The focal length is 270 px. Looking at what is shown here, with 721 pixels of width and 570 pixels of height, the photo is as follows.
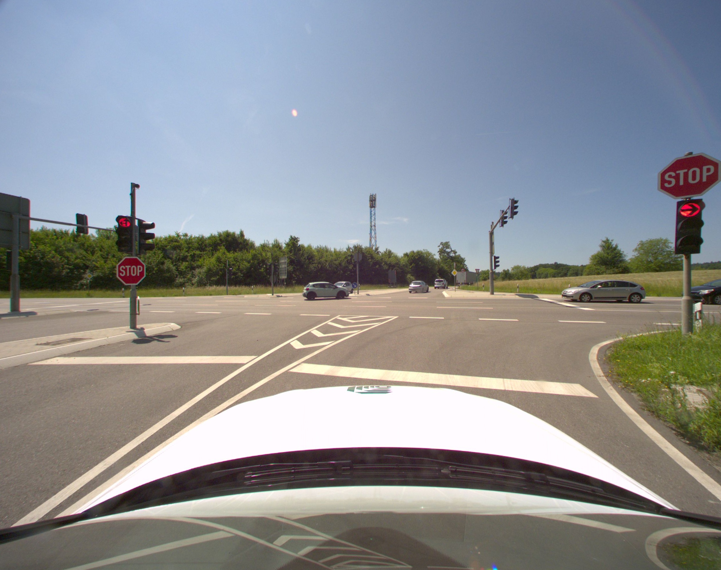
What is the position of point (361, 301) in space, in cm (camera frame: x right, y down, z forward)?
(-28, 136, 2041)

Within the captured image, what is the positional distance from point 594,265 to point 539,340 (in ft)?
279

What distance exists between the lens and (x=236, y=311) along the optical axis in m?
15.4

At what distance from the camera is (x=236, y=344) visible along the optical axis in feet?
22.3

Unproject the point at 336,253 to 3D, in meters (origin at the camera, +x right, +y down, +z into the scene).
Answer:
(-6.79, -6.79, 62.11)

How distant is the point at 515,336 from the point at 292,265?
54.2 meters

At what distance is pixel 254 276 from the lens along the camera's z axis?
4905 centimetres

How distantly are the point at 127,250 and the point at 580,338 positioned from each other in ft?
198

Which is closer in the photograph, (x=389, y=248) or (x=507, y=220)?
(x=507, y=220)

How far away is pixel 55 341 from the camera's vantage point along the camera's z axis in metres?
6.81

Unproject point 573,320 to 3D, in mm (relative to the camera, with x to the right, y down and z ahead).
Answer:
(8146, 1428, 10565)

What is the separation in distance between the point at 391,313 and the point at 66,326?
13.0 meters

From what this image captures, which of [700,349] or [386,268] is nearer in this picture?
[700,349]

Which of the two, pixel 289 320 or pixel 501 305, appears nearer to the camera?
pixel 289 320

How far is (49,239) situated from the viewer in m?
44.0

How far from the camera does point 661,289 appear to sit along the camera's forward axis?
25259mm

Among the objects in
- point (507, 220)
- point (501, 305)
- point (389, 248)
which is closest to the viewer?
point (501, 305)

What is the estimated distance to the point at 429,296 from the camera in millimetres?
24648

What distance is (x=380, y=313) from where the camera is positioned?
13333 mm

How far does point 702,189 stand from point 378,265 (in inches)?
2343

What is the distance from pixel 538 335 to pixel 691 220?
3.98 metres

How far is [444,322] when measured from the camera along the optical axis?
10.2m

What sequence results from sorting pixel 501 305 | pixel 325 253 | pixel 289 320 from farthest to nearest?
pixel 325 253 > pixel 501 305 > pixel 289 320
